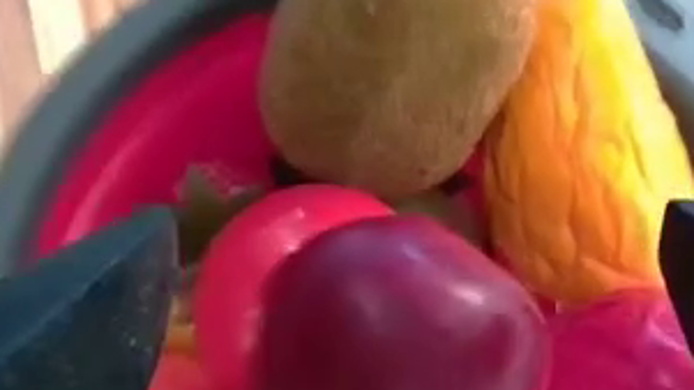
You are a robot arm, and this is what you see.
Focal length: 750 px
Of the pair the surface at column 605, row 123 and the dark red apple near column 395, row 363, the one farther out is the surface at column 605, row 123.
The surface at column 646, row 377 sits 13.0 centimeters from the camera.
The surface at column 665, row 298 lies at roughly 14.6 centimeters from the camera.
